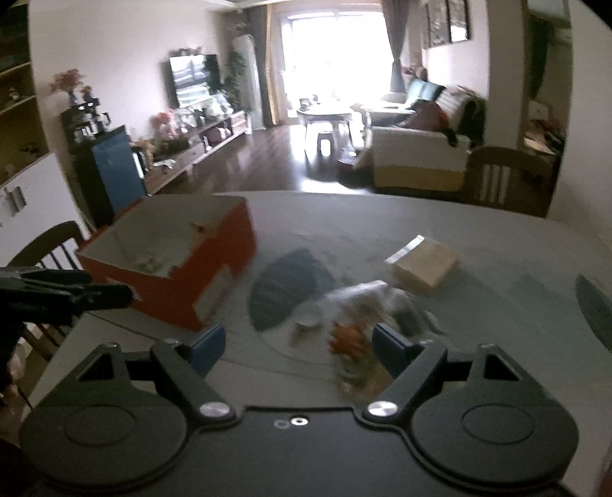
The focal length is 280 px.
the point at (331, 53) observed depth - 3.61 m.
camera range gap the point at (349, 161) over the point at (533, 220) - 1.99 m.
the point at (331, 53) to the point at (240, 70) dist - 1.46 m.
the point at (240, 70) range from camera - 3.60 m.
farther-by the point at (84, 96) vs the point at (270, 331) - 1.15 m.
distance from camera to the point at (412, 47) - 3.16 m.
